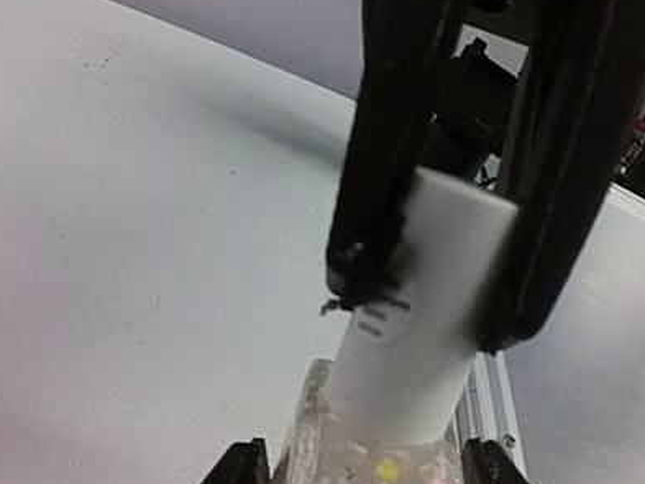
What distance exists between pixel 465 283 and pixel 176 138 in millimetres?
424

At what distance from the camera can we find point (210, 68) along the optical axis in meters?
0.56

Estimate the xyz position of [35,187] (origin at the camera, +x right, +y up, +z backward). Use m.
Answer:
(-0.195, 0.032, -0.345)

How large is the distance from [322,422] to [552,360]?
0.42 meters

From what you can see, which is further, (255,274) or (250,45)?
(250,45)

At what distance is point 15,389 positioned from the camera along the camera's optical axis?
24.8 cm

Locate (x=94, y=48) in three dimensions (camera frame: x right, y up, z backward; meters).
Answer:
(-0.226, 0.182, -0.493)

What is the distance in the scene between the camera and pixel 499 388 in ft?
1.21

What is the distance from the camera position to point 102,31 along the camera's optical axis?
52.2cm

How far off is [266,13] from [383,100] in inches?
24.15

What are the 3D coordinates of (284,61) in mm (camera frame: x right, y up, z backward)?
(-47, 216, -647)

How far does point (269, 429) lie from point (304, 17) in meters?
0.48

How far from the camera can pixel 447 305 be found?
0.06 meters

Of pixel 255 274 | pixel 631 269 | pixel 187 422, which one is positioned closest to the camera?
pixel 187 422

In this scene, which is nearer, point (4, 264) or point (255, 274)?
point (4, 264)

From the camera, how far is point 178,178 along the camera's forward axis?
1.352ft

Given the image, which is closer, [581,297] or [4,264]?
[4,264]

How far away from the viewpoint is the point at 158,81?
1.632 ft

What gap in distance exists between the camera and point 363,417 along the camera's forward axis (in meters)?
0.06

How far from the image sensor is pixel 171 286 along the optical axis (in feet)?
1.11

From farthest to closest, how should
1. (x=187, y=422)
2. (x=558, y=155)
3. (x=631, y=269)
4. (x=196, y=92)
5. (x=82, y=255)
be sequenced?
(x=631, y=269), (x=196, y=92), (x=82, y=255), (x=187, y=422), (x=558, y=155)

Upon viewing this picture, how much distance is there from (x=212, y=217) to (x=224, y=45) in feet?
1.07

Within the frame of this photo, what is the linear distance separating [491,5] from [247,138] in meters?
0.39
